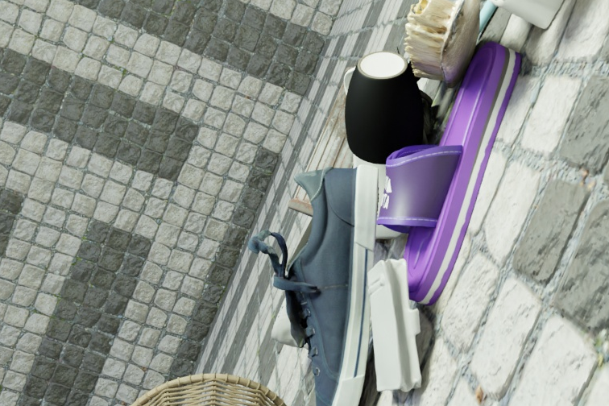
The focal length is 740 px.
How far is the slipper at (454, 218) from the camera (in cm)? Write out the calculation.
Edges: (500, 44), (409, 296)
Physical span across the view: about 26.5 cm
Apparent span = sqrt((500 - 409)^2 + (296 - 44)^2) = 268 px
Depth = focal length * physical span / apparent span = 740 * 26.5 / 268 = 73.2 cm
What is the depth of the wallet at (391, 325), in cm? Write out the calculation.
Edges: (390, 259), (400, 391)
Physical span across the view: about 12.1 cm
Apparent span = sqrt((400 - 390)^2 + (391 - 259)^2) = 132 px
Depth = focal length * physical span / apparent span = 740 * 12.1 / 132 = 67.8 cm
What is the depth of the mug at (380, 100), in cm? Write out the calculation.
Edges: (382, 51), (382, 164)
Physical span across the view: about 12.1 cm
Apparent span = 164 - 51 = 113 px
Depth = focal length * physical span / apparent span = 740 * 12.1 / 113 = 79.2 cm
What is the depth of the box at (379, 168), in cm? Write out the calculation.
Edges: (345, 74), (395, 238)
Physical span across the view: about 20.0 cm
Apparent span = sqrt((395 - 345)^2 + (238 - 74)^2) = 171 px
Depth = focal length * physical span / apparent span = 740 * 20.0 / 171 = 86.5 cm
